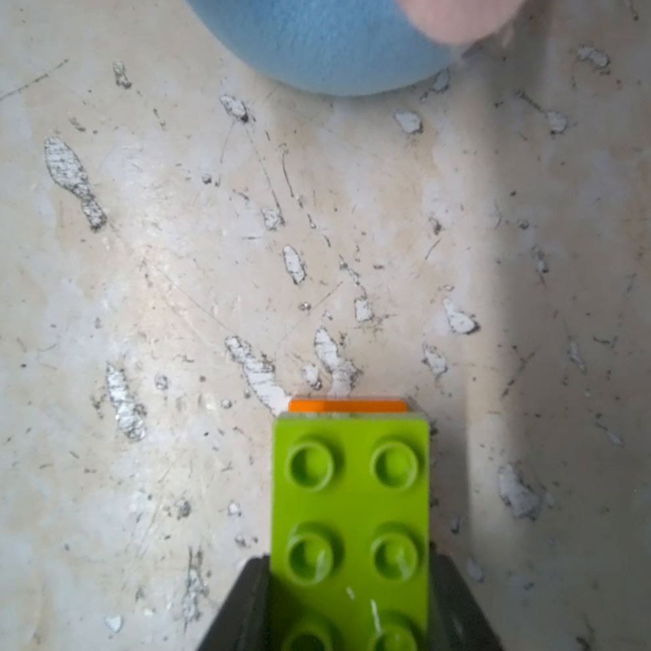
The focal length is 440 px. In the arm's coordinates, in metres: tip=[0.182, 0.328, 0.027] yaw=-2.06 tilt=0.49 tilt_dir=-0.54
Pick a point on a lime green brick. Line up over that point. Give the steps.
Lime green brick: at (350, 478)
Where the gripper would land: (336, 582)
Offset right in the image ≈ 0.002 m
Offset up in the image ≈ 0.026 m
Image right, in the arm's axes = (cos(yaw), sin(yaw)) = (cos(-2.06), sin(-2.06)) = (-0.470, -0.883)
Image up, in the arm's axes = (-sin(yaw), cos(yaw)) = (0.883, -0.470)
Move = offset right × image right + offset up × image up = 0.002 × (-0.470, -0.883) + 0.026 × (0.883, -0.470) = (0.022, -0.014) m
Goal = tip + move = (0.182, 0.328) + (0.022, -0.014) = (0.204, 0.314) m
Length of the move = √(0.022² + (-0.014)²) = 0.026 m
Lined up before moving (within 0.02 m)? 0.026 ≥ 0.02, so no
